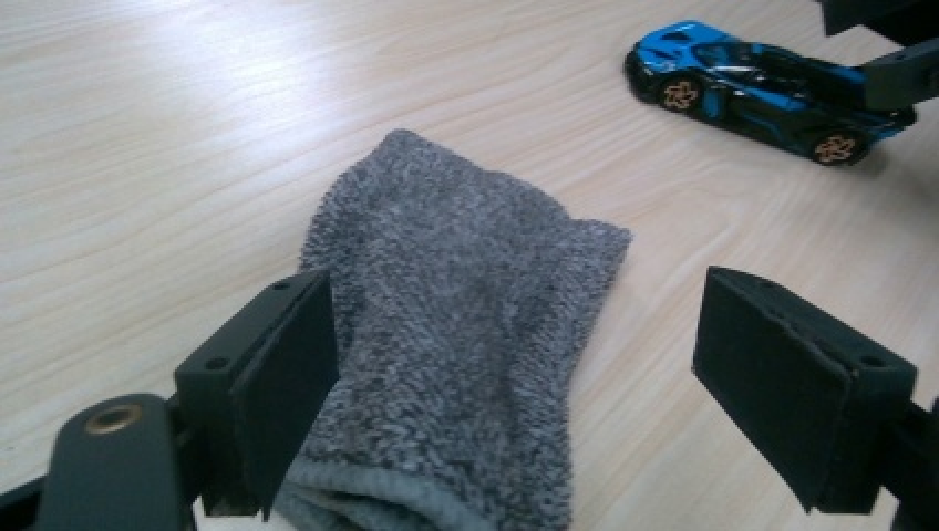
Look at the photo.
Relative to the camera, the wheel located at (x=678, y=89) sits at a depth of 0.267 m.
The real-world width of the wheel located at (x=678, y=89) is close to 0.022 m.
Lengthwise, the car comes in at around 0.142 m.
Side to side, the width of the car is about 0.054 m.
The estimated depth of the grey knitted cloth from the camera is 0.134 m.
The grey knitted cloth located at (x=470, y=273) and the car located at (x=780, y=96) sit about 0.231 m from each other.
